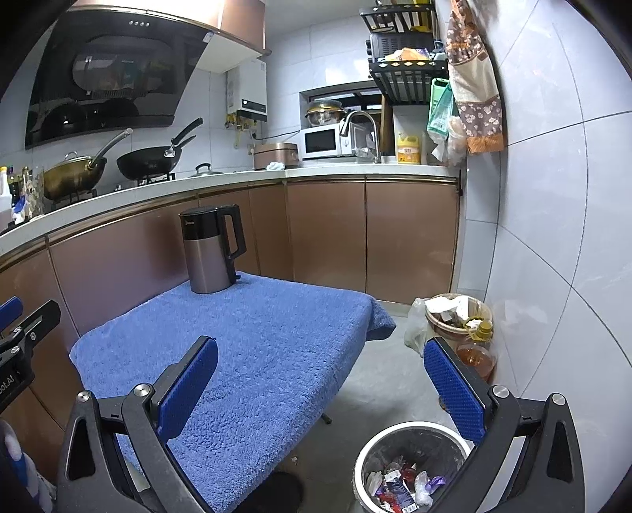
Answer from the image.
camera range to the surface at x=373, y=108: 153.4 centimeters
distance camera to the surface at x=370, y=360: 100.2 centimeters
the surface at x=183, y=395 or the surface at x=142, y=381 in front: The surface at x=183, y=395
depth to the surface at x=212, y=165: 142.3 centimeters
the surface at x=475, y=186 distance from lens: 75.3 centimeters
